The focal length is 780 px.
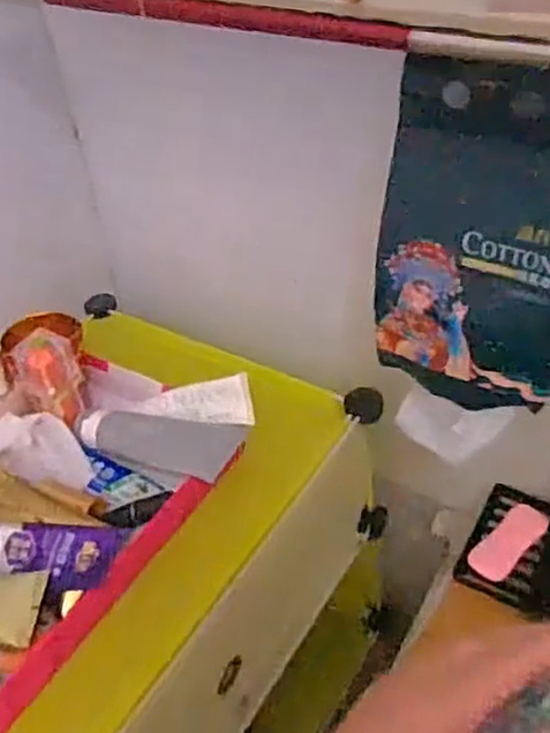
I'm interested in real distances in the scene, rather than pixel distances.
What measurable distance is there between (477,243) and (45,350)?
382 millimetres

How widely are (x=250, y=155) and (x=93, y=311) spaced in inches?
10.66

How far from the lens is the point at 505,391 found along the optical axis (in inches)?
22.01

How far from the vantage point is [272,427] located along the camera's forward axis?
2.410ft

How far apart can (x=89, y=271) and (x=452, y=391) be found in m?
0.493

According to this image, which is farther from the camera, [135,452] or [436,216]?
[135,452]

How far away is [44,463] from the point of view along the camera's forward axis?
699mm

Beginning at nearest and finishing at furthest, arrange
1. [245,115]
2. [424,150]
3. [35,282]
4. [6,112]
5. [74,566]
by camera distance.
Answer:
[424,150]
[74,566]
[245,115]
[6,112]
[35,282]

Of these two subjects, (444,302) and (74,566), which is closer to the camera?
(444,302)

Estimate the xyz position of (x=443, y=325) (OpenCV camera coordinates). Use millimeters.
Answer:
(122, -31, 557)

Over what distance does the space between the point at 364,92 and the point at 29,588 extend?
0.483 meters

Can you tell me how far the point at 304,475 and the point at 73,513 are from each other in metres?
0.204

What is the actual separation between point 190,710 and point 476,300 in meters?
0.362

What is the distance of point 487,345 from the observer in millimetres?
543

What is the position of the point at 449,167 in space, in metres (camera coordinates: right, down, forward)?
(0.119, -0.135, 0.509)

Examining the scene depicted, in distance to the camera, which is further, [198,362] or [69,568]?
[198,362]

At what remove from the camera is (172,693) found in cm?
59.6

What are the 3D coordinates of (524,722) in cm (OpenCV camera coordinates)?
(11.3, 15.6, 37.6)

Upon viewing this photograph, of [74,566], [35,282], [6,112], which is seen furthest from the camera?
[35,282]

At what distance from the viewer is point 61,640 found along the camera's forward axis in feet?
1.930

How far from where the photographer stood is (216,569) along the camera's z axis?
719 mm

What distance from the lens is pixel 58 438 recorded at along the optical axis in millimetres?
711

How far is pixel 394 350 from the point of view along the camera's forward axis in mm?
595
